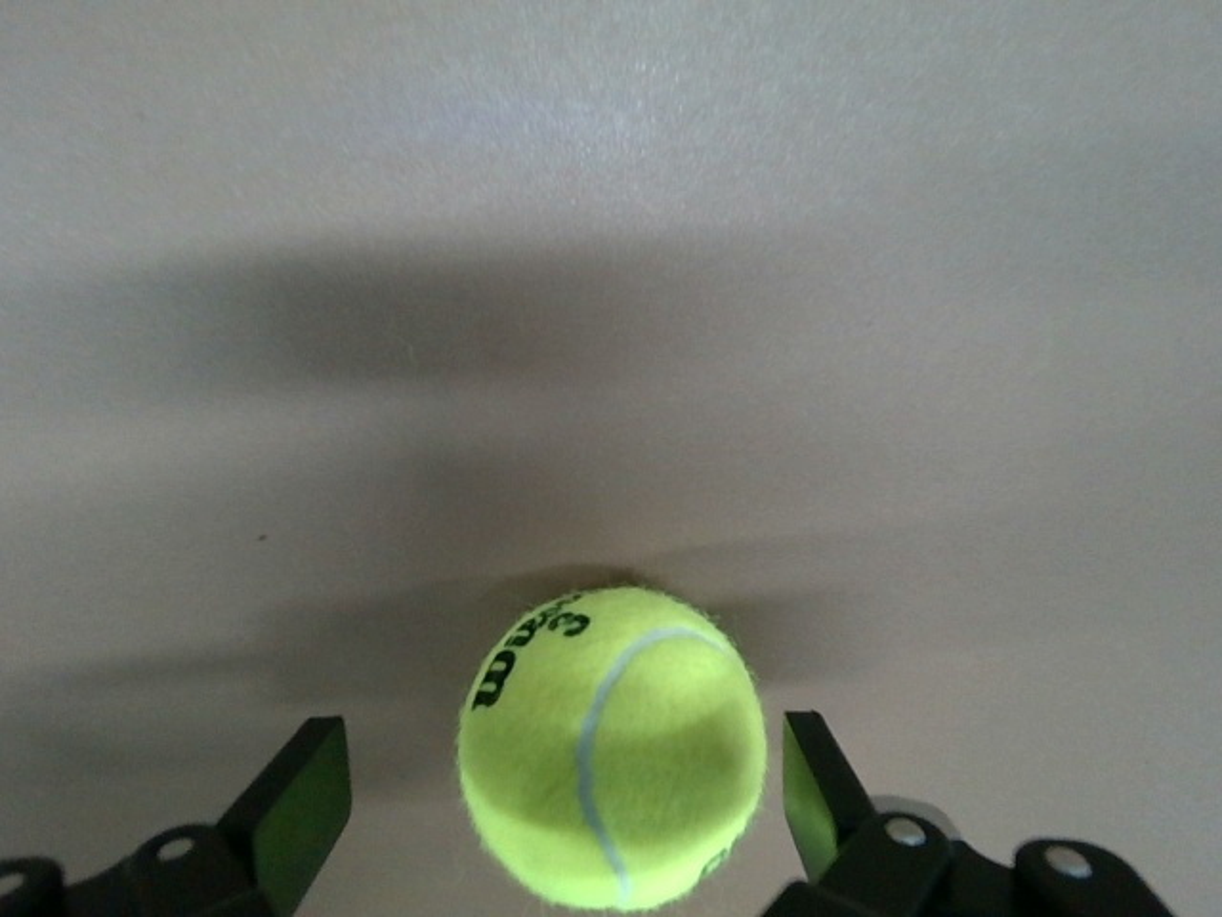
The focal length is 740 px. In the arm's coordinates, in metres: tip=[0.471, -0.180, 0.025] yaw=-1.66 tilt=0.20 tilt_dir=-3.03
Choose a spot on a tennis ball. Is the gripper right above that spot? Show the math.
Tennis ball: at (613, 744)
Spot straight below the gripper: (566, 730)
Offset right in the picture ≈ 0.010 m
Offset up in the picture ≈ 0.010 m
Picture right, in the arm's axes = (cos(yaw), sin(yaw)) = (cos(-1.66), sin(-1.66)) = (-0.089, -0.996)
Picture up, in the arm's axes = (-sin(yaw), cos(yaw)) = (0.996, -0.089)
Move = offset right · picture right + offset up · picture up = 0.010 · (-0.089, -0.996) + 0.010 · (0.996, -0.089) = (0.009, -0.011) m
Goal = tip + move = (0.471, -0.180) + (0.009, -0.011) = (0.480, -0.191) m
Length of the move = √(0.009² + (-0.011)²) = 0.014 m
Lined up (within 0.02 m)? 0.014 < 0.02, so yes
